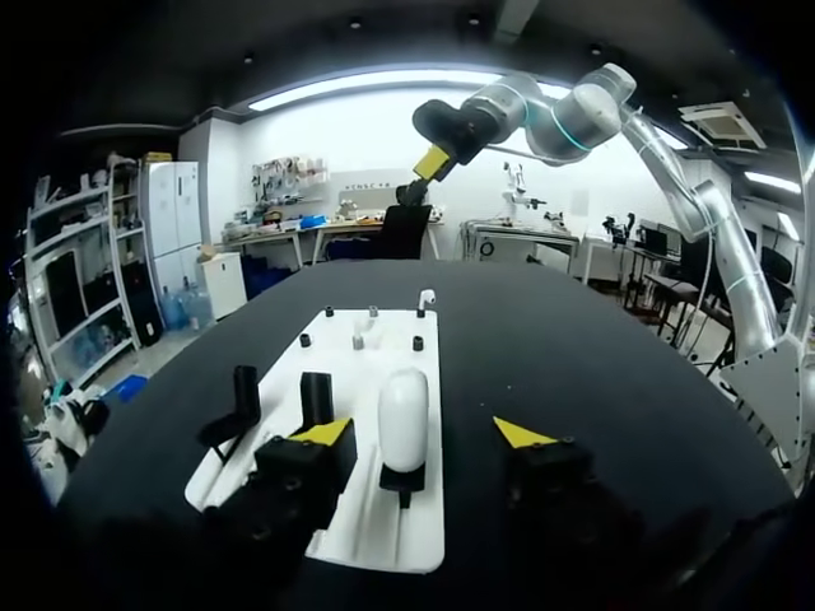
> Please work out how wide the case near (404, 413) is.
2.2cm, roughly.
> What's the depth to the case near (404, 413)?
11.2cm.
